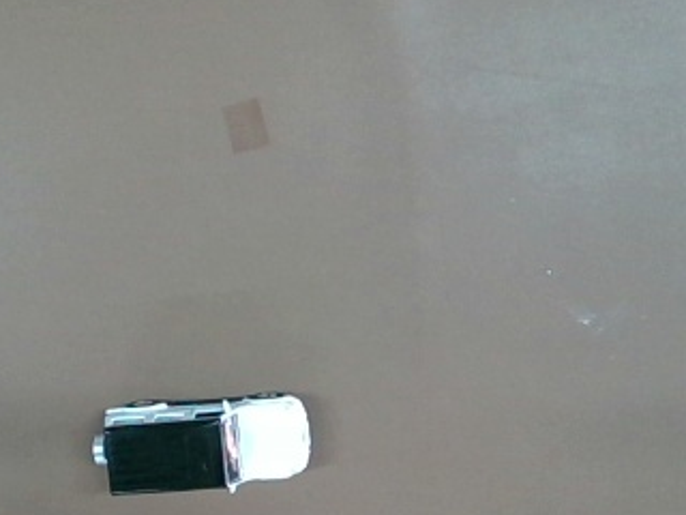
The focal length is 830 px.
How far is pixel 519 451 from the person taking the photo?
0.54 m

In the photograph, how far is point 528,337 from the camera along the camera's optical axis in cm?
53.8

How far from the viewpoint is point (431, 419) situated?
0.54 metres

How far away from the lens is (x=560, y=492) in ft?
1.78

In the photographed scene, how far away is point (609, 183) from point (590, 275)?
0.188 ft

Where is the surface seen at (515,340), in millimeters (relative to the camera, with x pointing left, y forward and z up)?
(-108, 537, -53)

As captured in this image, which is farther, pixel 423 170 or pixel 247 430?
pixel 423 170

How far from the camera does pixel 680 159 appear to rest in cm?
54.1

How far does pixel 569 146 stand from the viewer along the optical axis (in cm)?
53.6

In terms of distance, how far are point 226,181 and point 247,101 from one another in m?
0.05

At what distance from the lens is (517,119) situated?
1.748ft

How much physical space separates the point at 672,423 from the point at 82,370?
0.38m

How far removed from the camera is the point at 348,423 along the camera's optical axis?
1.742 ft

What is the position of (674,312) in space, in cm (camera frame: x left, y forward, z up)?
(-20.5, 54.4, -3.6)

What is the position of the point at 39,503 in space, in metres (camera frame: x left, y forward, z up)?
(0.200, 0.517, -0.161)

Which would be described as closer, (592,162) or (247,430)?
(247,430)

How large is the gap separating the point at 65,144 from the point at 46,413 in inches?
6.77

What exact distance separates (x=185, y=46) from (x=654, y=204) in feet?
1.00

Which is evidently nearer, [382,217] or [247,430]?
[247,430]

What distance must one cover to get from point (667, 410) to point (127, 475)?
0.34 metres

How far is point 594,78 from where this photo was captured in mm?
535
